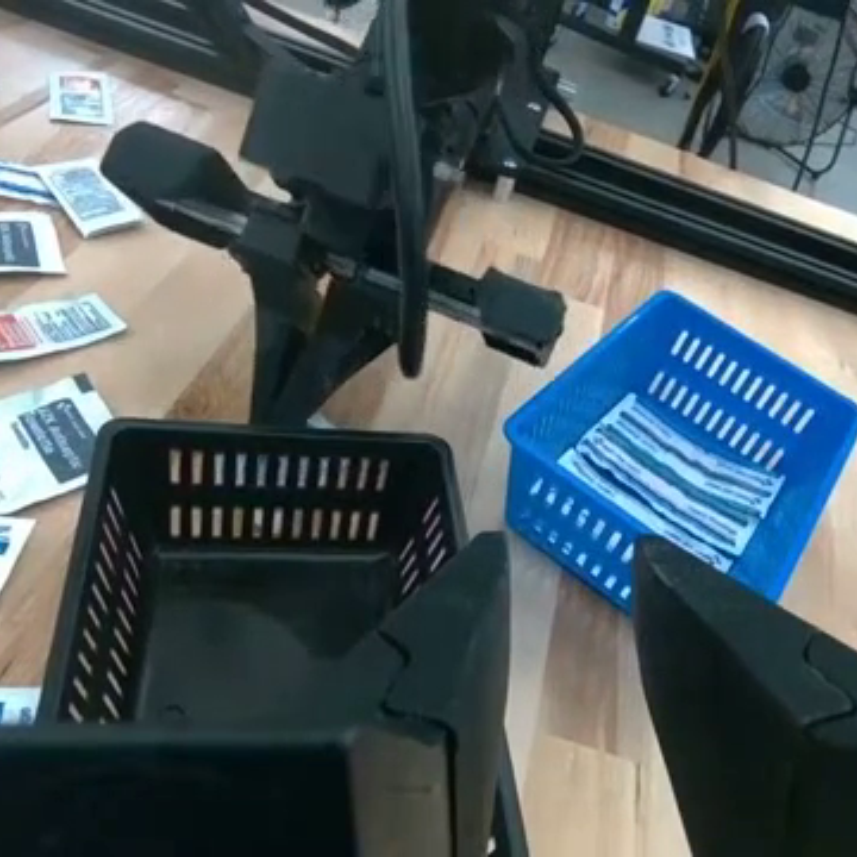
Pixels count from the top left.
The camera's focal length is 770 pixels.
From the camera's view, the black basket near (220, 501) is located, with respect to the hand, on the left.
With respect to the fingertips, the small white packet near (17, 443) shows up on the left side of the frame.
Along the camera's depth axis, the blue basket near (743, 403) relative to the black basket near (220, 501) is farther.
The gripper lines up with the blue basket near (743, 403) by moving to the right.
